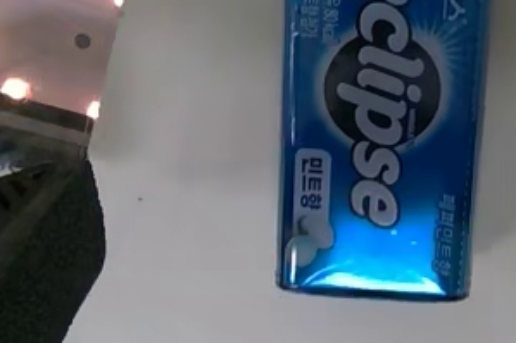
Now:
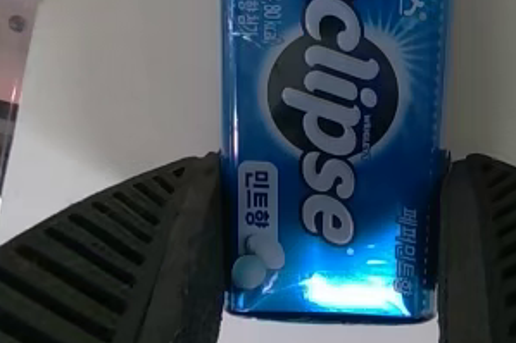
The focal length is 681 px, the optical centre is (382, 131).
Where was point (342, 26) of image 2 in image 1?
[392, 29]
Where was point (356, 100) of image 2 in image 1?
[403, 96]
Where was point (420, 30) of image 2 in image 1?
[461, 33]
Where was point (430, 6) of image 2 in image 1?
[470, 12]
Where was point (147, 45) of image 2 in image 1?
[204, 58]
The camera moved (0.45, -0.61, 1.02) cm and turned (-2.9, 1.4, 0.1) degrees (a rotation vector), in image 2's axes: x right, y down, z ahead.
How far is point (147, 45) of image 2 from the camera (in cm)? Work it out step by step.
Match in image 1: (204, 58)
Lens distortion: small
Corrected for the turn = (204, 58) rotated by (2.9, -1.4, -0.1) degrees = (185, 23)
Disparity in x = 185 - 147 = 38 px
Pixels from centre = 185 - 382 = -197 px
Depth = (focal length × move right - pixels from centre × move ahead) / disparity = (681 × 0.45 - (-197) × 1.02) / 38 = (306.45 - (-200.94)) / 38 = 507.39 / 38 = 13.4 cm
